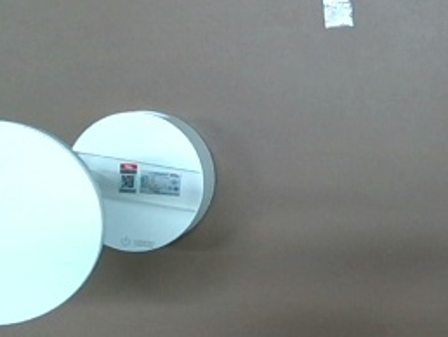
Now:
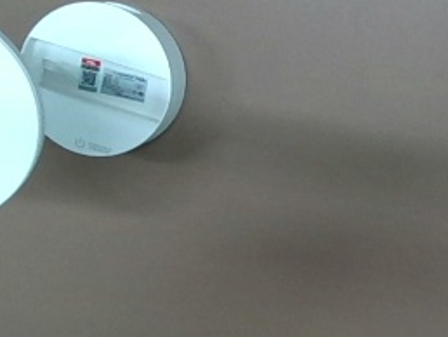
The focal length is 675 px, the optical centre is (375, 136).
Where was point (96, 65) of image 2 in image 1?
[133, 168]
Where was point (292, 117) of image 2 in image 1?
[315, 191]
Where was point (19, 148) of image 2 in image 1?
[87, 239]
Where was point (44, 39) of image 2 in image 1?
[85, 151]
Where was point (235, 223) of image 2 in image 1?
[275, 297]
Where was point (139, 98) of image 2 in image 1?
[175, 192]
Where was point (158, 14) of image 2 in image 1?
[184, 116]
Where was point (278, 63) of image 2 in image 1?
[296, 143]
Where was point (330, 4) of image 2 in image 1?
[336, 84]
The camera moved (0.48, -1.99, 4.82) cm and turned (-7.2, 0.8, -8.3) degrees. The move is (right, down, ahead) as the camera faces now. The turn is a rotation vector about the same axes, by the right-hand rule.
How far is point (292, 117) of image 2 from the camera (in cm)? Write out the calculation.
In image 1: (315, 191)
Lens distortion: small
With the camera's turn undone = (315, 191) rotated by (7.2, -0.8, 8.3) degrees = (304, 96)
Parallax in y = 96 - 117 = -21 px
Pixels from centre = 96 - 136 = -40 px
Depth = (focal length · move down - pixels from centre · move ahead) / parallax = (675 · (-1.99) - (-40) · 4.82) / (-21) = (-1343.25 - (-192.8)) / (-21) = -1150.45 / (-21) = 54.8 cm
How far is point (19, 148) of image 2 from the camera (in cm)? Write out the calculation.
In image 1: (87, 239)
Lens distortion: small
With the camera's turn undone = (87, 239) rotated by (7.2, -0.8, 8.3) degrees = (72, 111)
Parallax in x = 72 - 19 = 53 px
Pixels from centre = 72 - 375 = -303 px
Depth = (focal length · move right - pixels from centre · move ahead) / parallax = (675 · 0.48 - (-303) · 4.82) / 53 = (324 - (-1460.46)) / 53 = 1784.46 / 53 = 33.7 cm
